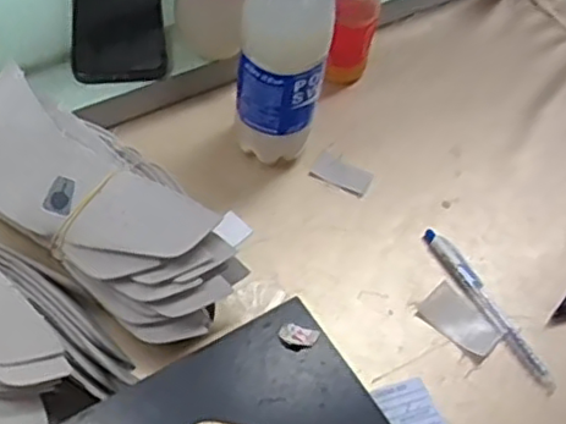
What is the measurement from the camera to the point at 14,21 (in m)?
0.647

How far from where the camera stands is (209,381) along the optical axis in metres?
0.472

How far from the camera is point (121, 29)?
98.3 centimetres

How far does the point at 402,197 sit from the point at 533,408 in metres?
0.181

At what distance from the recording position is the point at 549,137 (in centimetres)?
66.6

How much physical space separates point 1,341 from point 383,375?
249mm

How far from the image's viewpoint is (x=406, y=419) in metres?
0.499

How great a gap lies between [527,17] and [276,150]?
319mm

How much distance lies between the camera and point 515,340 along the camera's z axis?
53.6 centimetres

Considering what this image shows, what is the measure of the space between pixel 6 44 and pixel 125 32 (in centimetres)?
36.1

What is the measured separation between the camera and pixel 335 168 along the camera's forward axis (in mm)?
613

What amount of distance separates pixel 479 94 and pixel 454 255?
195mm

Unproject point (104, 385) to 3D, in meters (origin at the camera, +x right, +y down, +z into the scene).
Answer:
(-0.113, 0.110, 0.469)

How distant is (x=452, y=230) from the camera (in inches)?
23.12

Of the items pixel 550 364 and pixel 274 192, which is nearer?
pixel 550 364

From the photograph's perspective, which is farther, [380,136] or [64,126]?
[380,136]

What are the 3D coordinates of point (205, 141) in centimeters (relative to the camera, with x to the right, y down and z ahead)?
(-6.4, -5.9, 61.1)

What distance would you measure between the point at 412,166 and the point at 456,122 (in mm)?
69

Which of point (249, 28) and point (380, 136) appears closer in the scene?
point (249, 28)

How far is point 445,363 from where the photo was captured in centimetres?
52.6

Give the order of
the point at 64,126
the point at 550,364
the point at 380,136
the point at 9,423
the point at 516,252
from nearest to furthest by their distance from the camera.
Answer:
1. the point at 9,423
2. the point at 64,126
3. the point at 550,364
4. the point at 516,252
5. the point at 380,136

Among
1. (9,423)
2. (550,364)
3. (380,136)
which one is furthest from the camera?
(380,136)

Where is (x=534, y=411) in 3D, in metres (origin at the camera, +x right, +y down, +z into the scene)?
(0.165, 0.131, 0.517)
